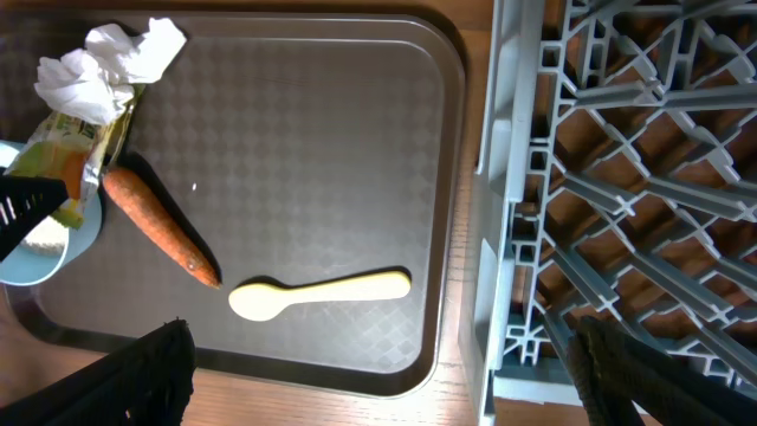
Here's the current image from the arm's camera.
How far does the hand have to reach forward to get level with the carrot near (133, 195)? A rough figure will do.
Approximately 21 centimetres
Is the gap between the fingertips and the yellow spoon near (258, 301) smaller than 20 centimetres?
No
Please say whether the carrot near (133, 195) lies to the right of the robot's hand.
No
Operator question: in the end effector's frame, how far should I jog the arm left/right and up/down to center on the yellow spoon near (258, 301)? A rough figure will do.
Left: 10 centimetres / down: 14 centimetres
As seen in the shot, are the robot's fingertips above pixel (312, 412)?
Yes
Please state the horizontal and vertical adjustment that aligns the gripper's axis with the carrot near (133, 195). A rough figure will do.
Left: 19 centimetres / down: 4 centimetres
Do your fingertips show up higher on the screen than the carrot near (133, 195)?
No
